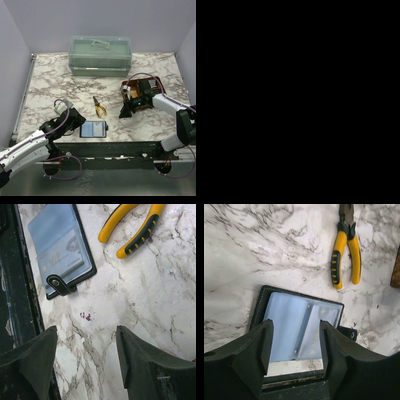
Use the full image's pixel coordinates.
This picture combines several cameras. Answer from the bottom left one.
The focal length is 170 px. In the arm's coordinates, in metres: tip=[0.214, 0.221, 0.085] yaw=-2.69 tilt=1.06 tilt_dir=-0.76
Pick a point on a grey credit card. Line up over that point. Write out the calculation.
Grey credit card: pixel (62, 255)
Going straight down, the gripper lands at: (121, 327)
Offset right in the picture ≈ -0.086 m
Offset up in the picture ≈ 0.109 m
Picture right, in the arm's axes = (cos(yaw), sin(yaw)) = (cos(-2.69), sin(-2.69)) = (-0.900, -0.436)
Picture up, in the arm's axes = (-sin(yaw), cos(yaw)) = (0.436, -0.900)
Move = offset right * picture right + offset up * picture up = -0.086 * (-0.900, -0.436) + 0.109 * (0.436, -0.900) = (0.125, -0.061) m
Target = tip + move = (0.214, 0.221) + (0.125, -0.061) = (0.339, 0.160) m
Length of the move = sqrt(0.125^2 + (-0.061)^2) = 0.139 m
Lined up before the move (within 0.02 m)? 0.139 >= 0.02, so no
